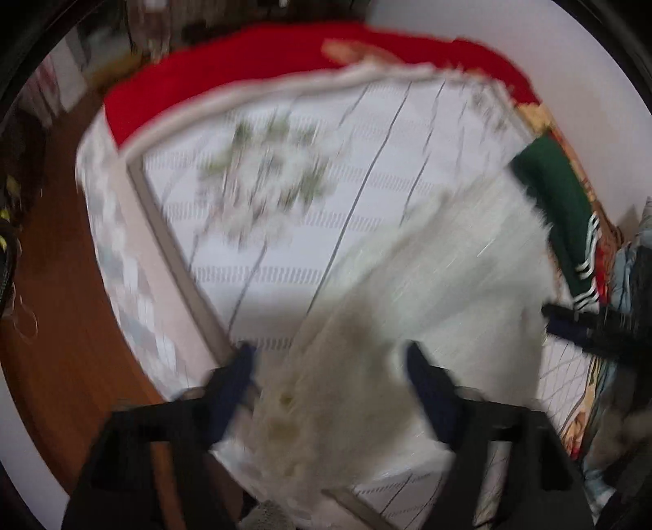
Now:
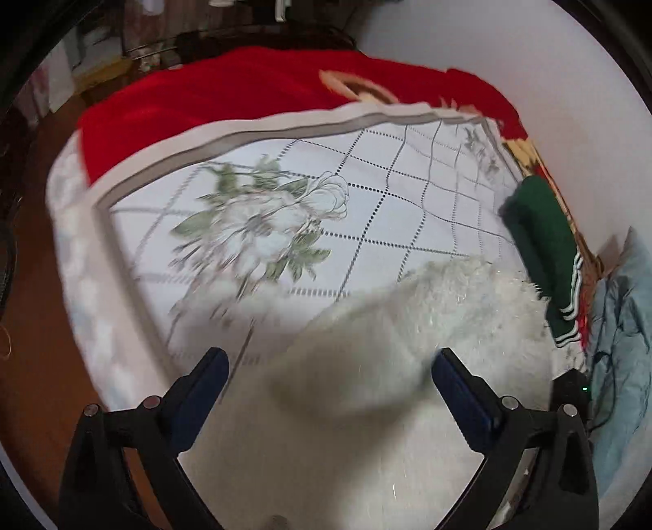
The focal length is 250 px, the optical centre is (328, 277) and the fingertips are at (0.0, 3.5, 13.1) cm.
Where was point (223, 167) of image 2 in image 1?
[237, 123]
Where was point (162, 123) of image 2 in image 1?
[180, 92]
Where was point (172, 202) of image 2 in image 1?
[193, 153]
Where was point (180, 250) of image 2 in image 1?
[202, 192]
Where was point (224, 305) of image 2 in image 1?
[240, 233]
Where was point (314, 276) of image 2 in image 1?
[323, 204]
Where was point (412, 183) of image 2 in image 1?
[415, 132]
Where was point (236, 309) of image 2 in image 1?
[251, 235]
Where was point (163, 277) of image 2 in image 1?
[186, 214]
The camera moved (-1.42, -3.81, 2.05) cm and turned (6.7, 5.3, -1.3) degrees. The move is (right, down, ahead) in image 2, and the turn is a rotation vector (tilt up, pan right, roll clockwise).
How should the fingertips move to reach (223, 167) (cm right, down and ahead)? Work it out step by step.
Match in image 1: (237, 123)
Lens distortion: too large to triangulate
Depth by eye ≈ 20.1 cm
Right of the camera ≈ -9.7 cm
Down from the camera ≈ -10.1 cm
From the fingertips = (right, down, depth) − fingertips = (-9.7, -10.1, 20.1) − (0.0, 3.5, 13.1) = (-9.7, -13.6, 7.0) cm
Between the fingers? no
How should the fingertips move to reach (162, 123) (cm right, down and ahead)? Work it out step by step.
Match in image 1: (180, 92)
Lens distortion: too large to triangulate
Depth by eye ≈ 18.3 cm
Right of the camera ≈ -17.5 cm
Down from the camera ≈ -16.2 cm
From the fingertips = (right, down, depth) − fingertips = (-17.5, -16.2, 18.3) − (0.0, 3.5, 13.1) = (-17.5, -19.7, 5.2) cm
Between the fingers? no
